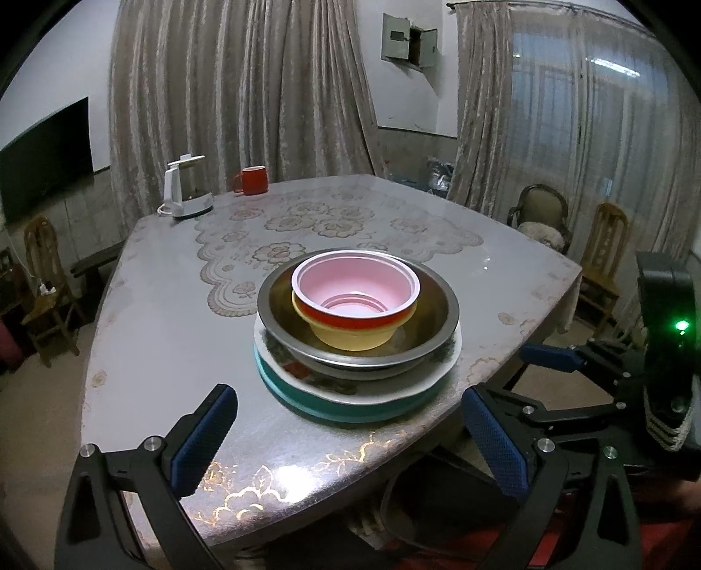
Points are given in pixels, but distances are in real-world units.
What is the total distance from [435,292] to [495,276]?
24.2 centimetres

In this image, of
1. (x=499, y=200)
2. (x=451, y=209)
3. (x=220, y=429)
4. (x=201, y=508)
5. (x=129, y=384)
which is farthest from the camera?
(x=499, y=200)

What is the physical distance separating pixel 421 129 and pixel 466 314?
2991mm

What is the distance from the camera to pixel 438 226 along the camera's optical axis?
59.6cm

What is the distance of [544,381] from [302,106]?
2466mm

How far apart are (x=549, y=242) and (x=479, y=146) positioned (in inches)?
47.07

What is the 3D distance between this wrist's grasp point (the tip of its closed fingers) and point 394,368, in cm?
8.1

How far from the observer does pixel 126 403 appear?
0.192 metres

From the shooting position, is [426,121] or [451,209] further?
[426,121]

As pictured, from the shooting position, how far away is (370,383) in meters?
0.202

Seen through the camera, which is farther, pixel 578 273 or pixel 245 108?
pixel 245 108

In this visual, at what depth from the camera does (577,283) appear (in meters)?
0.474

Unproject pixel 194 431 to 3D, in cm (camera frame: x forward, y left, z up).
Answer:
(7.4, 5.3, -4.3)

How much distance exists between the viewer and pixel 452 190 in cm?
252.1

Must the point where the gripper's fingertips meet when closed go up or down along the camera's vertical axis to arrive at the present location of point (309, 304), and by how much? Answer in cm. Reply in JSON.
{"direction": "up", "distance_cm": 3.5}

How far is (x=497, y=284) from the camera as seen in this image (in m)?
0.396

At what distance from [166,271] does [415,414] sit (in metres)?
0.451

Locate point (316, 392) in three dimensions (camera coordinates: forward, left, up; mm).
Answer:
(186, 22, -62)

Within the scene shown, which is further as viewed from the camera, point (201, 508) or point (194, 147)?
point (194, 147)

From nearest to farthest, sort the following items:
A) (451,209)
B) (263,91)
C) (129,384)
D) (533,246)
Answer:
(129,384)
(533,246)
(451,209)
(263,91)

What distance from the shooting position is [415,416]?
8.44 inches

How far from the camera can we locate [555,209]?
5.491 feet

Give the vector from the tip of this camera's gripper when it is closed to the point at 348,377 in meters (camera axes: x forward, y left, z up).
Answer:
(0.069, 0.000, -0.020)

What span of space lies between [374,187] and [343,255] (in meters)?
0.716

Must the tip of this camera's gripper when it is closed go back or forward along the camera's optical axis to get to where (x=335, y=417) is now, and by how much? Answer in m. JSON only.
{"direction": "forward", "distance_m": 0.066}

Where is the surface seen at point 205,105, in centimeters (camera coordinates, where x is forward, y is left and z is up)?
(128.2, 98.8, 138.0)

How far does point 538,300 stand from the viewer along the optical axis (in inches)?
14.43
